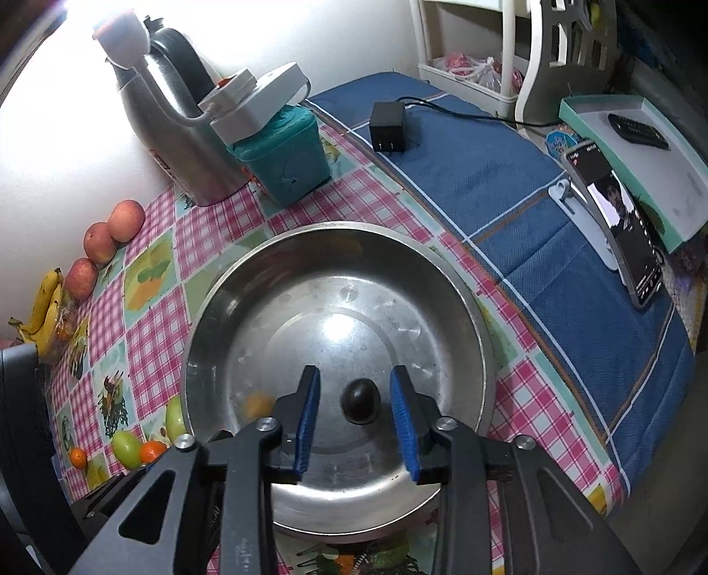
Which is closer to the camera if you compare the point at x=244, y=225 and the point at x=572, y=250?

The point at x=572, y=250 is closest.

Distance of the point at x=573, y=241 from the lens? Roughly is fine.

Somewhere near 19 cm.

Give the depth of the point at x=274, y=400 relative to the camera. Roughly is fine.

Looks like 20 cm.

